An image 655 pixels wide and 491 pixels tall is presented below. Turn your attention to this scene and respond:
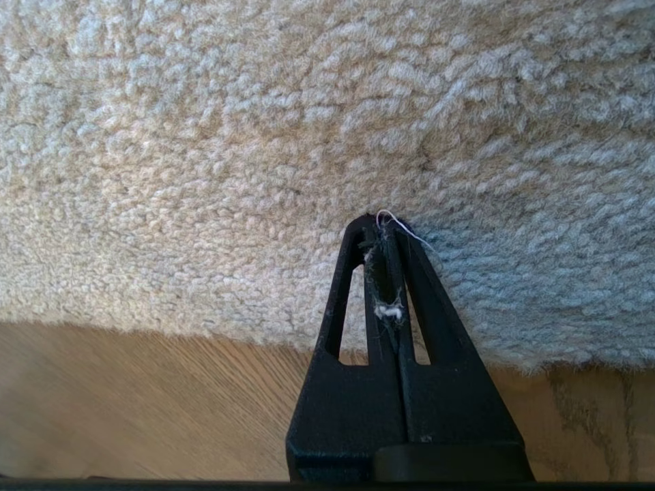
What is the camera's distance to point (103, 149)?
0.16 m

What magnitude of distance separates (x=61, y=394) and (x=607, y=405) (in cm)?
38.0

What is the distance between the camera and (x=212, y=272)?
0.606 feet

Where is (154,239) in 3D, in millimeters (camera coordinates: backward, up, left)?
(-183, 2, 70)

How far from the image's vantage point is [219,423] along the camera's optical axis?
30.6cm

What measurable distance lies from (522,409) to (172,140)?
16.9 cm

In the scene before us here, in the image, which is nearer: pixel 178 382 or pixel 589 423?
pixel 589 423

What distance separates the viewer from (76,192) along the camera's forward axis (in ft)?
0.59

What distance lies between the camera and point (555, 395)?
0.17m

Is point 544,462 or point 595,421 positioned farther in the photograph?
point 544,462

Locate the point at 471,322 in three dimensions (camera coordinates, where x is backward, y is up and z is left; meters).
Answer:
(-0.153, -0.027, -0.050)

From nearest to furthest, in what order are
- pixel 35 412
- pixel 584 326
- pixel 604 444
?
pixel 584 326 < pixel 604 444 < pixel 35 412

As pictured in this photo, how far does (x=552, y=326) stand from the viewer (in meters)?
0.14

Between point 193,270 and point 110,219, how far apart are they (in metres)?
0.04

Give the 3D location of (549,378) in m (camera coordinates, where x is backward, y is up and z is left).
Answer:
(-0.162, -0.050, -0.083)

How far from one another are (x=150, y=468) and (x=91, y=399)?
5.05 inches

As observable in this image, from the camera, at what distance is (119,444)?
40.3cm

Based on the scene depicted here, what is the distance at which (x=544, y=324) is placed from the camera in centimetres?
14.4

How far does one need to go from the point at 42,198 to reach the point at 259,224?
0.325 feet

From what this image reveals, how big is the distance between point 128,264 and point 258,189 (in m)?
0.09

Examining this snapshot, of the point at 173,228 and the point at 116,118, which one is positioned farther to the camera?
the point at 173,228

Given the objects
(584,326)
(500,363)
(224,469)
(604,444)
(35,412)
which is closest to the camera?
(584,326)

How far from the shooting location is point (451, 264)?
134 millimetres
